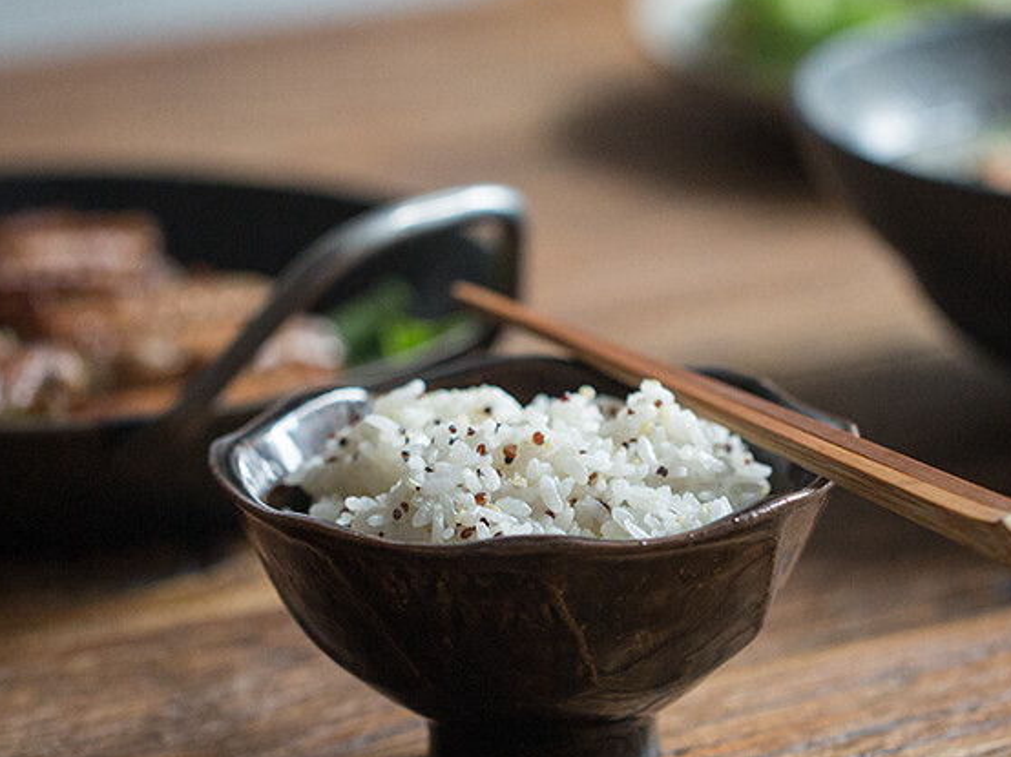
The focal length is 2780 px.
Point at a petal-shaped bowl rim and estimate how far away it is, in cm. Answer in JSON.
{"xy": [517, 540], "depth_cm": 51.0}
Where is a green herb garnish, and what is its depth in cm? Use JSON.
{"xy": [387, 321], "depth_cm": 80.7}
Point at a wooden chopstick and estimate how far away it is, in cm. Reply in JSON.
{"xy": [847, 456], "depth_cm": 52.6}
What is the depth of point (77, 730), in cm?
61.2
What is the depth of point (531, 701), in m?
0.537
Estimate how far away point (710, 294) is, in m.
0.894
